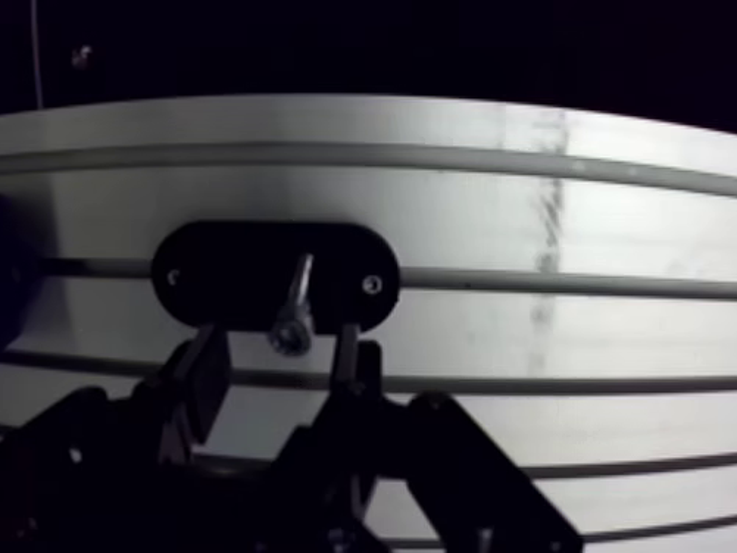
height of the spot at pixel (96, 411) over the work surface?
Its height is 12.1 cm.
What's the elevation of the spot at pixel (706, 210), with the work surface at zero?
Its height is 0.0 cm.
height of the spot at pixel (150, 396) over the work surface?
Its height is 11.2 cm.
